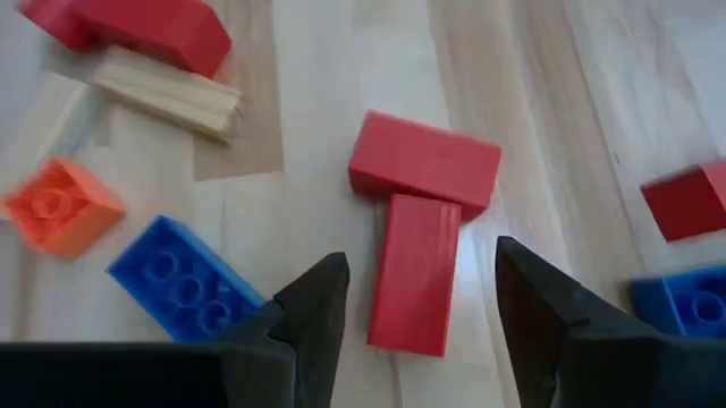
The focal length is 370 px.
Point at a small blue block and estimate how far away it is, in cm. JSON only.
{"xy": [177, 278], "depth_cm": 15.5}
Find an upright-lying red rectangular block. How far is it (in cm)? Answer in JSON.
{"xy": [414, 159], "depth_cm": 15.4}
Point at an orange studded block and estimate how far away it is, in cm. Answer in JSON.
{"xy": [64, 209], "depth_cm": 16.2}
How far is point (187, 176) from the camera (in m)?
0.187
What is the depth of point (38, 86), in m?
0.185
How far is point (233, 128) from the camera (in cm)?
18.7
